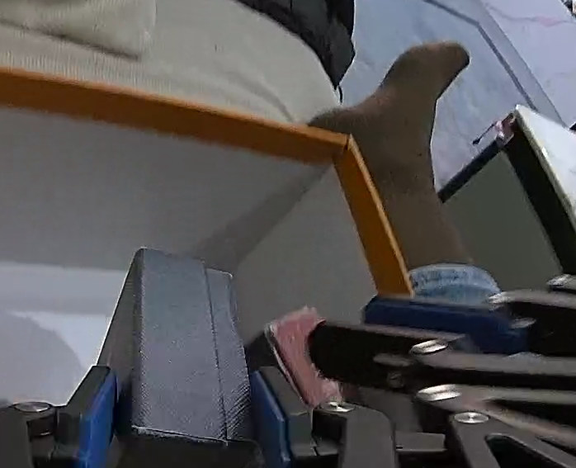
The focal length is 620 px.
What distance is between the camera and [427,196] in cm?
44.4

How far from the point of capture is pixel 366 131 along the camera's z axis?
0.465m

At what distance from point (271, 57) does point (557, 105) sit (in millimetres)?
1979

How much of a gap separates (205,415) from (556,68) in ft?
7.836

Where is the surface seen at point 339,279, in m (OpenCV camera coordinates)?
(0.021, 0.018, 0.248)

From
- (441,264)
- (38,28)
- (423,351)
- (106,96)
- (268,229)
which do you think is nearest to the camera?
(423,351)

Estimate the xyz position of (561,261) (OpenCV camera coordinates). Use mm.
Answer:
(342, 33, 707)

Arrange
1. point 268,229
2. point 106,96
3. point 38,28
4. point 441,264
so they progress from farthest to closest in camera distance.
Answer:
1. point 441,264
2. point 38,28
3. point 268,229
4. point 106,96

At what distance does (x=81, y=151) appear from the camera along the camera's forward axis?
0.208 meters

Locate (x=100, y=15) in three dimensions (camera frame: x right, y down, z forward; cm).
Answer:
(-11.4, -13.8, 35.3)

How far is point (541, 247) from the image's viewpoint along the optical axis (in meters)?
0.734

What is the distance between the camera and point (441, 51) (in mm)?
537

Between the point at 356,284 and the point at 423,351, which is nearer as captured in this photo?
the point at 423,351

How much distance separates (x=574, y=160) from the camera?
0.798m

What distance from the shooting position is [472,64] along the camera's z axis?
6.475ft

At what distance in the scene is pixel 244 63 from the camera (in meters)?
0.459

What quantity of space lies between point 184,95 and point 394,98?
0.190 m

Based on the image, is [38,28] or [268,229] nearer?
[268,229]

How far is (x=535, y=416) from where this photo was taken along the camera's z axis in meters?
0.115

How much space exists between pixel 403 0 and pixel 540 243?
151.1 cm

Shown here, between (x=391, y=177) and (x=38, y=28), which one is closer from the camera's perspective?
(x=38, y=28)

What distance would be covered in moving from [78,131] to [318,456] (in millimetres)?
148
